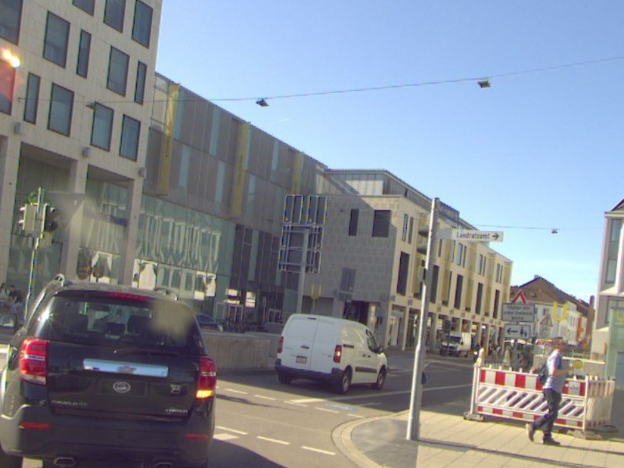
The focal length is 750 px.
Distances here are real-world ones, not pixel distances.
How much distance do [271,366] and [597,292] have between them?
4750cm

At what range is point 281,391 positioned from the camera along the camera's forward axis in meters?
16.9

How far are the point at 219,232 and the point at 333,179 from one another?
1986cm

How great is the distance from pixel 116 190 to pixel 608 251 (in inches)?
1574

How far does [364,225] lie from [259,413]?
60.9 meters

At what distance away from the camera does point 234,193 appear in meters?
63.9

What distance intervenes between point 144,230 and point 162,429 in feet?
162

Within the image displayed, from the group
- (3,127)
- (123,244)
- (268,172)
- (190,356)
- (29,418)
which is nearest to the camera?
(29,418)

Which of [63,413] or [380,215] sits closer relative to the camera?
[63,413]

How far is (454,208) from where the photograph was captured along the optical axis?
12175mm

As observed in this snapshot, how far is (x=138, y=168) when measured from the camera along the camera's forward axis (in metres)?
47.9

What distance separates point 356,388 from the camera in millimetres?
20208

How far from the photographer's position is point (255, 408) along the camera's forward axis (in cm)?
1316

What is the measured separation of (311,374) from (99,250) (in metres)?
35.1

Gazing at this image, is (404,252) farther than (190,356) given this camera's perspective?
Yes

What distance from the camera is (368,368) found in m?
19.5

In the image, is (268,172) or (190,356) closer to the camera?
(190,356)

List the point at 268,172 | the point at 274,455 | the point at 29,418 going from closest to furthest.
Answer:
the point at 29,418 < the point at 274,455 < the point at 268,172

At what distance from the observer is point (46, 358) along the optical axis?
5.37m

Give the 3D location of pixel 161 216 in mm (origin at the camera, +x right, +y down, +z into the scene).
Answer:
(-11274, -1203, 55302)

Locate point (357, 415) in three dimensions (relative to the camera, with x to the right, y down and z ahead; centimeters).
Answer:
(88, 345, 1455)

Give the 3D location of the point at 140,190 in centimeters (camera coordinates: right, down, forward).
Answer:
(-1114, -264, 4808)

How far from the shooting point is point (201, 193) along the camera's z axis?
59.9 metres
